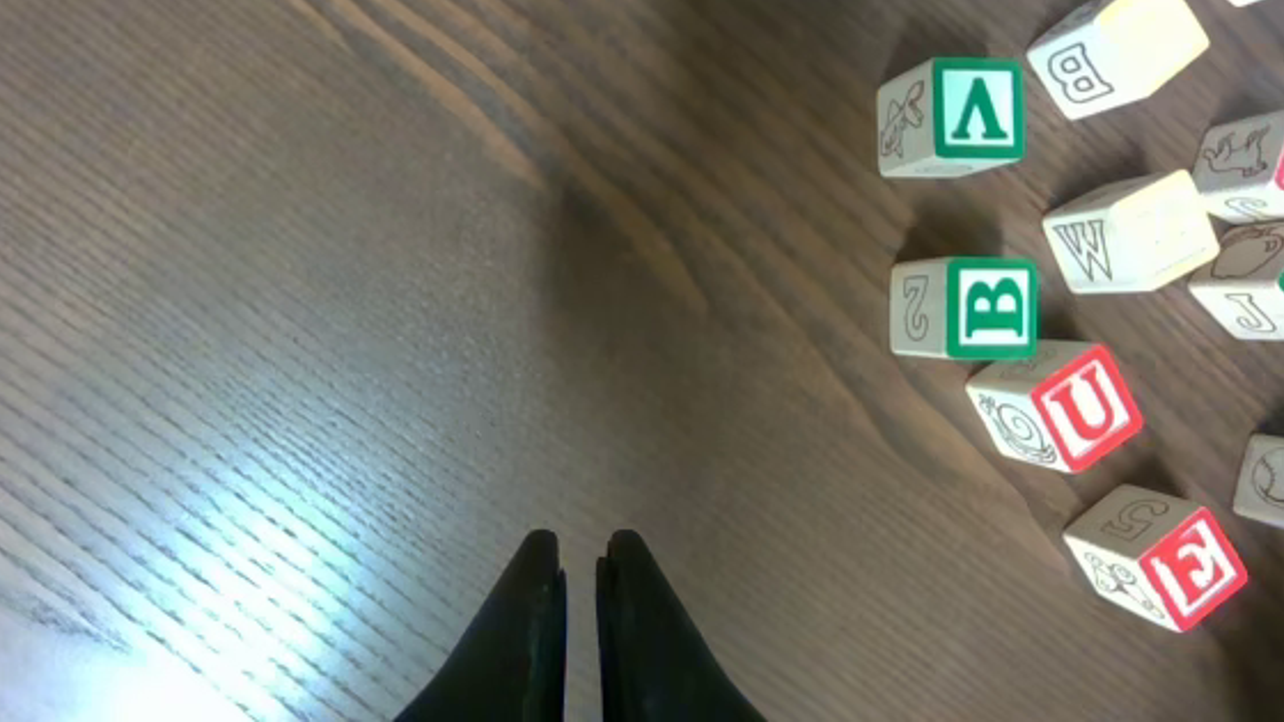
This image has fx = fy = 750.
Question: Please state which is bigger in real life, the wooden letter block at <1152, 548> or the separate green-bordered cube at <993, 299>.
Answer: wooden letter block

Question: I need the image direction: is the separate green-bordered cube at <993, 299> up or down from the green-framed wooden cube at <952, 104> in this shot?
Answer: down

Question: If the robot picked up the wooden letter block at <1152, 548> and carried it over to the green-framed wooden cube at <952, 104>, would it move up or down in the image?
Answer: up

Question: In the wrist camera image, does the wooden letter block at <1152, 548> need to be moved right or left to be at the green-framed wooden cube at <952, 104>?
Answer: left

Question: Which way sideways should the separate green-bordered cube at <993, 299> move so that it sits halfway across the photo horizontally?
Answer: left

